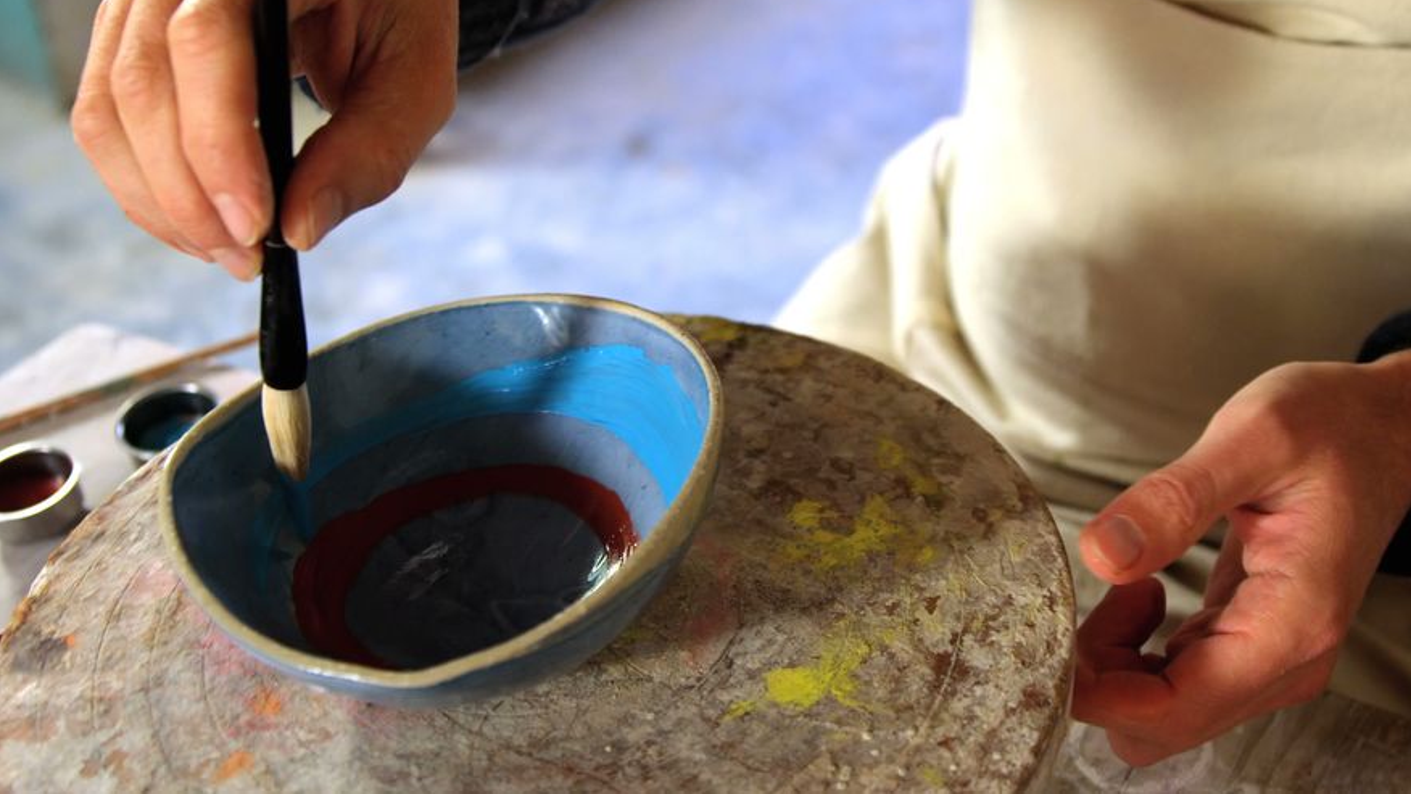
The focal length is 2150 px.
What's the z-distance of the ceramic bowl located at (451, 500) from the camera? 0.596 m
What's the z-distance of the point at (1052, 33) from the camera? 0.713 m
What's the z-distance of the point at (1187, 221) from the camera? 0.711 m
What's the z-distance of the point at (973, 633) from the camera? 0.546 m
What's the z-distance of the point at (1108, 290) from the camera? 0.729 m
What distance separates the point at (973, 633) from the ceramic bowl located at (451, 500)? 0.154 m
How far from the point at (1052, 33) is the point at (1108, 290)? 0.089 m
